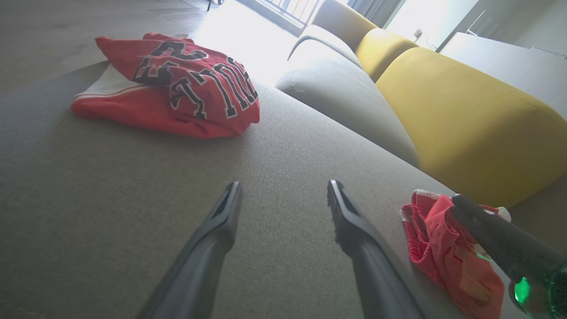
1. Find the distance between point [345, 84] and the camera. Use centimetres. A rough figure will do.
Maybe 83 cm.
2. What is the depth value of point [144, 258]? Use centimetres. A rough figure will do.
15 cm.
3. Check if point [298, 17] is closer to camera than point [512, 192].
No
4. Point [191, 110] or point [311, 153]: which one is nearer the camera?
Point [191, 110] is nearer.
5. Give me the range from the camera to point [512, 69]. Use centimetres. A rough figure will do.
The depth is 93 cm.
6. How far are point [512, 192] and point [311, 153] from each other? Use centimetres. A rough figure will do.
I get 74 cm.
